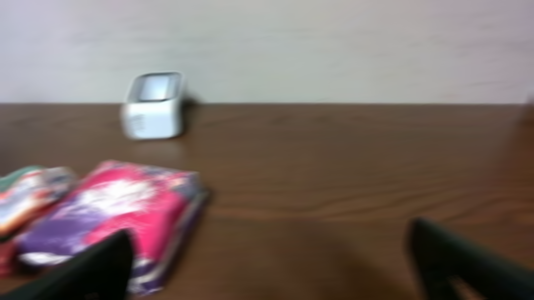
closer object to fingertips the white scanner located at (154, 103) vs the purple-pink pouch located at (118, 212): purple-pink pouch
